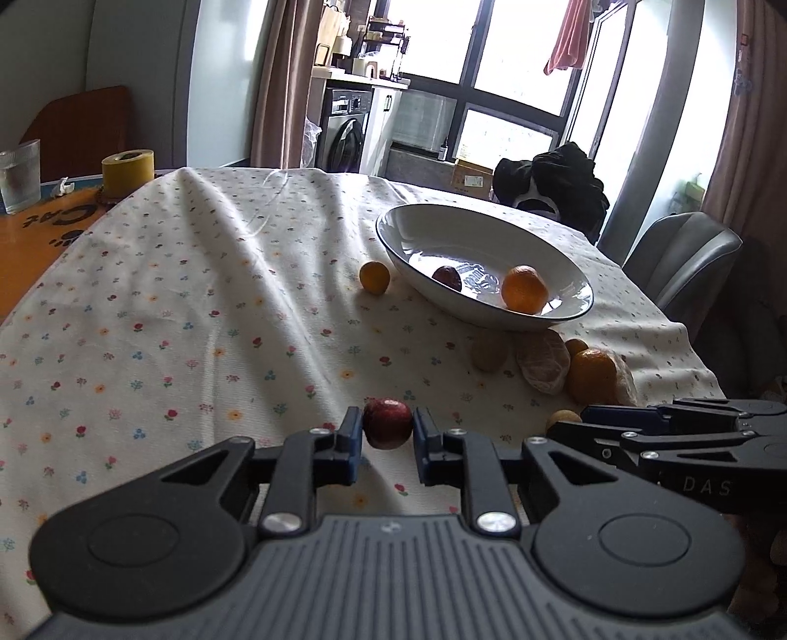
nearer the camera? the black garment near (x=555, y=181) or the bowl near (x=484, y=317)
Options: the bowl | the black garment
the bowl
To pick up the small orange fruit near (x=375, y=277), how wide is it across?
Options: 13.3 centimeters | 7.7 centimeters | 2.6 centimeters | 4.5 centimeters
2.6 centimeters
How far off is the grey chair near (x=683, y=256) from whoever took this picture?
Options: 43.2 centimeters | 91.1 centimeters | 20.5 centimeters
91.1 centimeters
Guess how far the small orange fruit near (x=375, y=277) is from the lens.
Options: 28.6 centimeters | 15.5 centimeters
28.6 centimeters
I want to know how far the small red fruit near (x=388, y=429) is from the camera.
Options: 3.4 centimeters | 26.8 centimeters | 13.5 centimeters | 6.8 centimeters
13.5 centimeters
